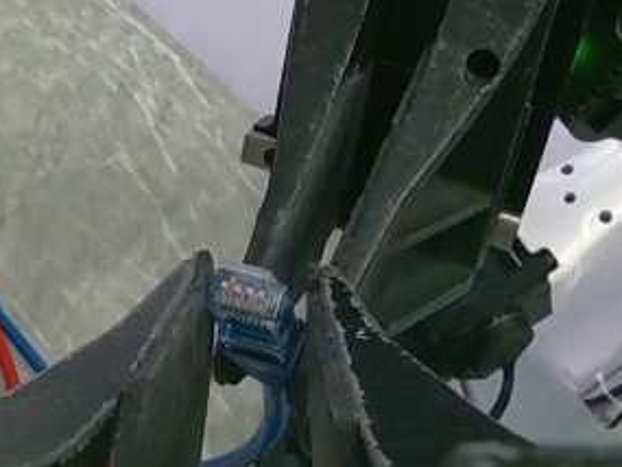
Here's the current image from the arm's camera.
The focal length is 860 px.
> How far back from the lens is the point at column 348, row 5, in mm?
about 183 millimeters
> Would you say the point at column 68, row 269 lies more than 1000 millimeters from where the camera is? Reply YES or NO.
NO
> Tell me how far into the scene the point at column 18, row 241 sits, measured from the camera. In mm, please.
about 447 millimeters
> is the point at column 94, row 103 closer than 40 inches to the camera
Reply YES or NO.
YES
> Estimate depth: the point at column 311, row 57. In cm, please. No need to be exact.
about 18 centimeters
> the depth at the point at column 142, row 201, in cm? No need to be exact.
about 55 centimeters
